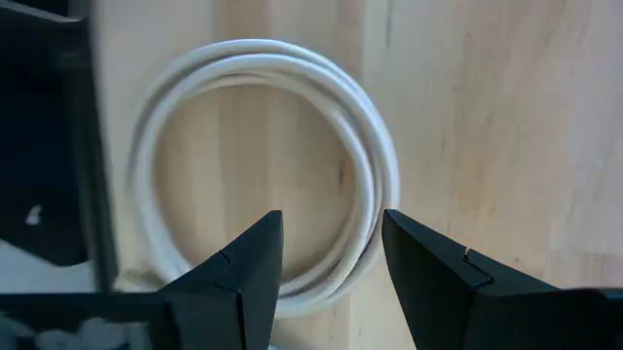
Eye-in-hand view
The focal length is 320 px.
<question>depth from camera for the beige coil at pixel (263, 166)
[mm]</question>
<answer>166 mm.</answer>
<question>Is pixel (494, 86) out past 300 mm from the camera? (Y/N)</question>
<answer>N.</answer>
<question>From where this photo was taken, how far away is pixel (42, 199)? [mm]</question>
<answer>197 mm.</answer>
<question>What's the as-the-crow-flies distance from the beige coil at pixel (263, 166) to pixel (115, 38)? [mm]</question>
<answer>104 mm.</answer>
